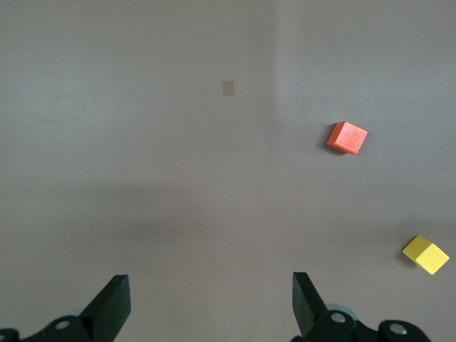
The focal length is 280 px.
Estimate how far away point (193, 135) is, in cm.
58.1
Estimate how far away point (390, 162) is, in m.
0.58
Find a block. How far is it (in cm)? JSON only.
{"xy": [422, 251], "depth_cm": 55.8}
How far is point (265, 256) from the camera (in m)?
0.61
